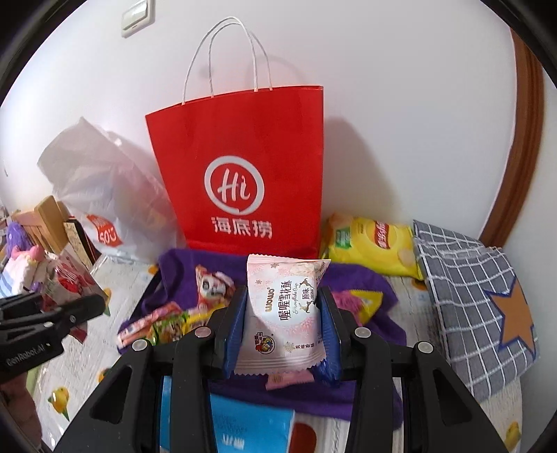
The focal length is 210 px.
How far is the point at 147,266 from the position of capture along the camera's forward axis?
369mm

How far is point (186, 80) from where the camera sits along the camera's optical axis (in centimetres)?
27.4

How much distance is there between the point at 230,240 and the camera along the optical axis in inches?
12.97

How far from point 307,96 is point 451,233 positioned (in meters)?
0.41

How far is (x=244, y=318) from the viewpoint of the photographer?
103mm

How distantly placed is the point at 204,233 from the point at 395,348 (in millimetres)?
319

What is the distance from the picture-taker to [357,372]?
0.06 m

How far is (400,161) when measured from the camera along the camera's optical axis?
326mm

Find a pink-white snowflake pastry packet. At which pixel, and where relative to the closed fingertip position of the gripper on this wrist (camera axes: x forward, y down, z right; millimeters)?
[284,317], offset (-29, 3, 0)

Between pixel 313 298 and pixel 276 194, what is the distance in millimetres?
178

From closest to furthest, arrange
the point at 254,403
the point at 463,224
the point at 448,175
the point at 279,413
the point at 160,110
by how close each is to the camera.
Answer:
1. the point at 279,413
2. the point at 254,403
3. the point at 160,110
4. the point at 448,175
5. the point at 463,224

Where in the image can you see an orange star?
(516, 319)

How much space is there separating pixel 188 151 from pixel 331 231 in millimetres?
252

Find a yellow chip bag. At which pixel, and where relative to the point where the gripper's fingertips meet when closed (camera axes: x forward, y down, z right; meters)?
[376,244], offset (0.204, -0.024, 0.156)

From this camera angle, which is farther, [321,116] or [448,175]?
[448,175]

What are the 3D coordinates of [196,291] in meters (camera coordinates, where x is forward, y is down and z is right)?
(0.321, 0.089, -0.139)

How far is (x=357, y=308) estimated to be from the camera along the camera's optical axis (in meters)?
0.23

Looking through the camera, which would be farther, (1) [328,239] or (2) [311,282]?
(1) [328,239]

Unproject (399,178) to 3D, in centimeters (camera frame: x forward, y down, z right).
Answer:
(34.6, -10.7, 21.8)

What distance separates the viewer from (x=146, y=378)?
0.05 meters
